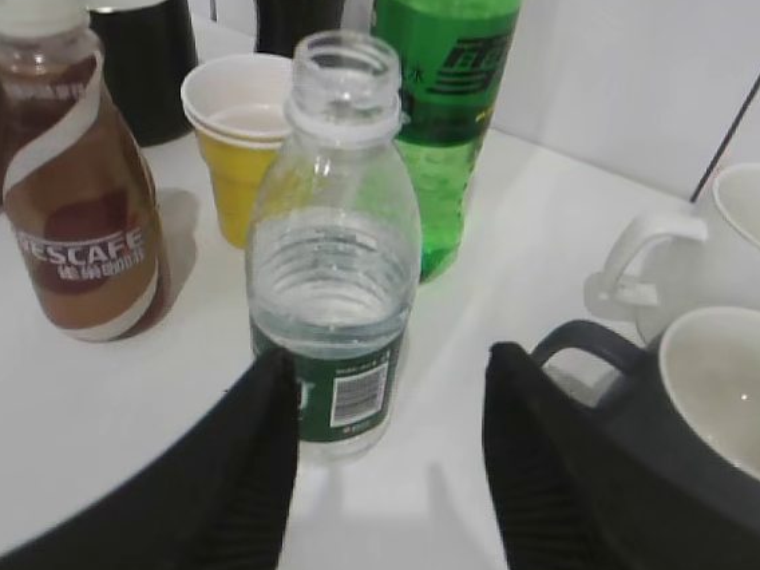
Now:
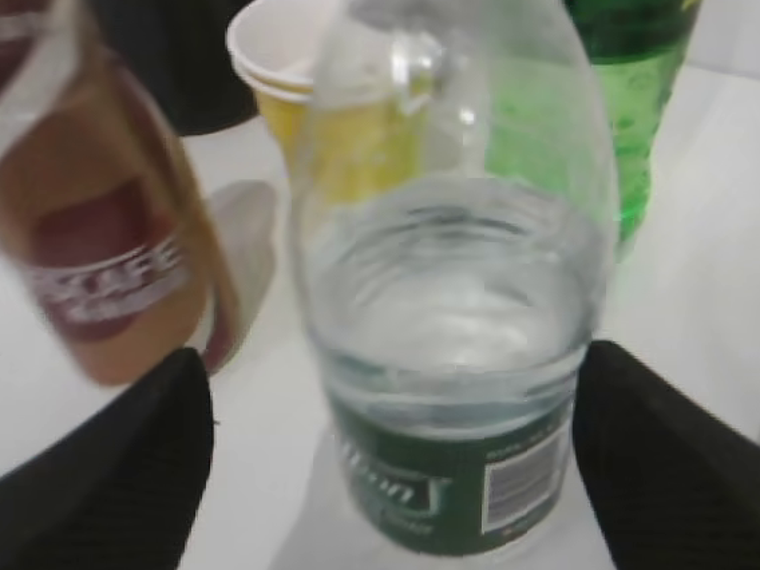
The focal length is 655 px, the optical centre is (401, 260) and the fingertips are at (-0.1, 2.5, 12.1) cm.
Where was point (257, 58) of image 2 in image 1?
[199, 106]
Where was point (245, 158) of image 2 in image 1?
[174, 172]
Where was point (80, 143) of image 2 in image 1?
[91, 164]
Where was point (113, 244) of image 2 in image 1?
[100, 229]
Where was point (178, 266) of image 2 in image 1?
[141, 247]
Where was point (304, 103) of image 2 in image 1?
[233, 144]
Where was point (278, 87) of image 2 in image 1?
[212, 130]
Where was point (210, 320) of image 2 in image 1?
[154, 288]
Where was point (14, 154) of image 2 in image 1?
[44, 168]
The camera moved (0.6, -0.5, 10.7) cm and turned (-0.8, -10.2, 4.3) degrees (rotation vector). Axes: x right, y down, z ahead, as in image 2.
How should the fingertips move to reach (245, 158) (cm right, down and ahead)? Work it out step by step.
Match in image 1: (174, 172)
Lens distortion: small
With the camera's turn undone = (174, 172) rotated by (0.8, 10.2, -4.3) degrees = (292, 179)
Parallax in x = 292 - 245 = 47 px
Pixels from centre = 292 - 401 = -109 px
Depth = (focal length * move right - pixels from centre * move ahead) / parallax = (655 * 0.6 - (-109) * 10.7) / 47 = (393 - (-1166.3)) / 47 = 1559.3 / 47 = 33.2 cm
Right of the camera = (x - centre x) * depth / focal length = (245 - 401) * 33.2 / 655 = -7.9 cm
Down from the camera = (y - centre y) * depth / focal length = (158 - 260) * 33.2 / 655 = -5.2 cm
Offset = (right, down, depth) - fingertips = (-7.9, -5.2, 33.2) - (-0.1, 2.5, 12.1) = (-7.8, -7.7, 21.1) cm
Between the fingers? no
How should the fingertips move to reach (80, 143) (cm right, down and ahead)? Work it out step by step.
Match in image 1: (91, 164)
Lens distortion: small
With the camera's turn undone = (91, 164) rotated by (0.8, 10.2, -4.3) degrees = (217, 179)
Parallax in x = 217 - 80 = 137 px
Pixels from centre = 217 - 401 = -184 px
Depth = (focal length * move right - pixels from centre * move ahead) / parallax = (655 * 0.6 - (-184) * 10.7) / 137 = (393 - (-1968.8)) / 137 = 2361.8 / 137 = 17.2 cm
Right of the camera = (x - centre x) * depth / focal length = (80 - 401) * 17.2 / 655 = -8.4 cm
Down from the camera = (y - centre y) * depth / focal length = (143 - 260) * 17.2 / 655 = -3.1 cm
Offset = (right, down, depth) - fingertips = (-8.4, -3.1, 17.2) - (-0.1, 2.5, 12.1) = (-8.3, -5.6, 5.1) cm
Between the fingers? no
